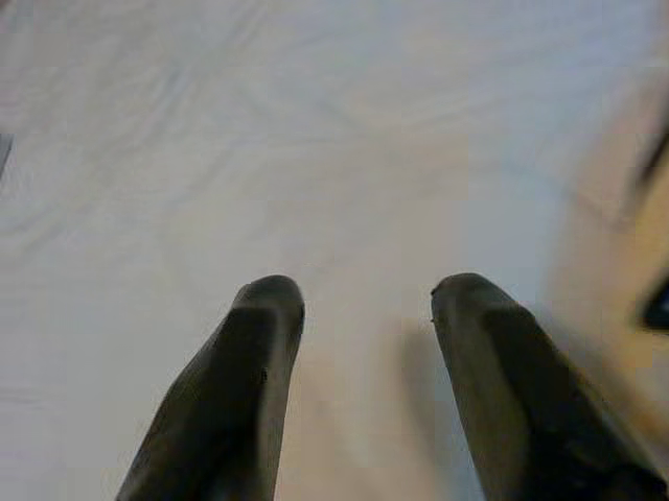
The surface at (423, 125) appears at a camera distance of 0.198 metres.
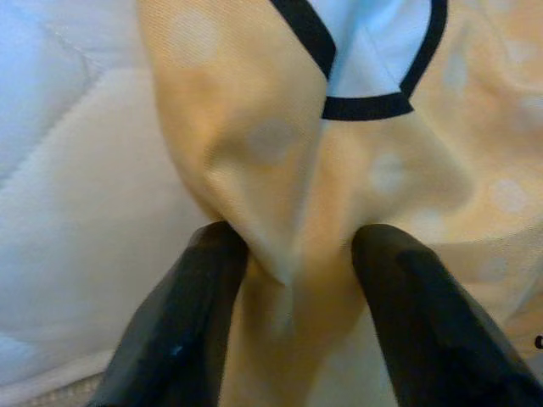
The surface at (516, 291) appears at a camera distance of 0.111 metres.
